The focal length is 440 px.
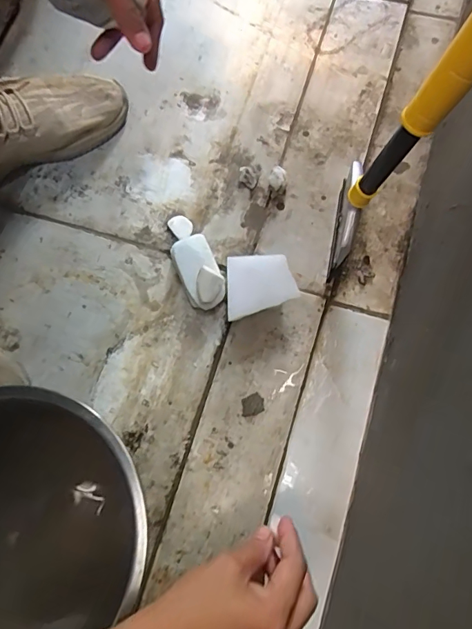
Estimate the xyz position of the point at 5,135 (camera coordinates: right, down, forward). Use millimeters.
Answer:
(-237, -185, 459)

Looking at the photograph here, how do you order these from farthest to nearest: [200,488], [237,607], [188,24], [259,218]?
1. [188,24]
2. [259,218]
3. [200,488]
4. [237,607]

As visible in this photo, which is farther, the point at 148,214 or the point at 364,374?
the point at 148,214

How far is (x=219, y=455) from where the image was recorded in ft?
1.43

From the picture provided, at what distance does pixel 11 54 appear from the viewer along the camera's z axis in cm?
56.4

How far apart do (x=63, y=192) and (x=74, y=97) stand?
107 millimetres

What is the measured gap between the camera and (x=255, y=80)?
521 mm

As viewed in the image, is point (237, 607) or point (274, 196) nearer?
point (237, 607)

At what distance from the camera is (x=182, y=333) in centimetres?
46.4

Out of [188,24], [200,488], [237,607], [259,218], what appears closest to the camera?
[237,607]

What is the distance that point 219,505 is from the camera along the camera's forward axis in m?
0.43

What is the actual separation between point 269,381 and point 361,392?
0.09 meters

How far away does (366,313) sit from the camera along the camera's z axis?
459 mm

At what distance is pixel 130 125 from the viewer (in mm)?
522

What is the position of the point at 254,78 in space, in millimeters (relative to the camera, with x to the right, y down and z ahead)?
(23, -288, 522)

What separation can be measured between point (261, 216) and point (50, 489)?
348mm

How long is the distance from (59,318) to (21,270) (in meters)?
0.07

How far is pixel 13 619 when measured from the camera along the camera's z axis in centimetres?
40.3

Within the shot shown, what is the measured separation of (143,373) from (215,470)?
119 millimetres

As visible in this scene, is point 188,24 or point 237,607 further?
point 188,24

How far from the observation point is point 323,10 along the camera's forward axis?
20.96 inches

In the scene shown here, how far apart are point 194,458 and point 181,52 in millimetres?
475

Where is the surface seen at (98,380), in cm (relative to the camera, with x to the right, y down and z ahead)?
(-13.8, 6.6, 46.2)
